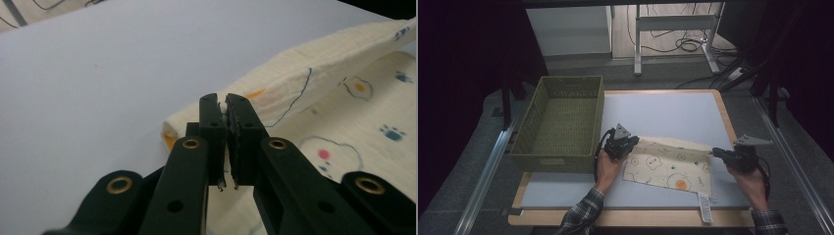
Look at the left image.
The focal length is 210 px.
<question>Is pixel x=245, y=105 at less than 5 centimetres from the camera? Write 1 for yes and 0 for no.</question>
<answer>0</answer>
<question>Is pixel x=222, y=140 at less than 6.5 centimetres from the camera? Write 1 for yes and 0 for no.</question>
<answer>0</answer>
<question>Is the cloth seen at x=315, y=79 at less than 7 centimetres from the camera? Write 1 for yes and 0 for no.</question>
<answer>0</answer>
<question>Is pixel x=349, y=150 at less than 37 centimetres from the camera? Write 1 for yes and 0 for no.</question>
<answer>1</answer>
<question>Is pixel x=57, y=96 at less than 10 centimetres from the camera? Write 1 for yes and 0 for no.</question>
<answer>0</answer>
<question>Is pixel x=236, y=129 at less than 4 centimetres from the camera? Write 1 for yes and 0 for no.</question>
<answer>0</answer>
